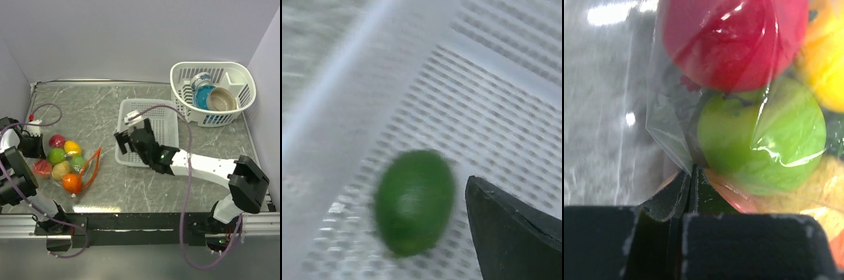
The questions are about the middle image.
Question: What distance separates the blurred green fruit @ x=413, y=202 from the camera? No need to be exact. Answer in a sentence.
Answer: Seen from the camera, the blurred green fruit @ x=413, y=202 lies at a depth of 10 in.

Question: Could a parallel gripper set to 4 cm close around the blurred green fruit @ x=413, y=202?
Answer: no

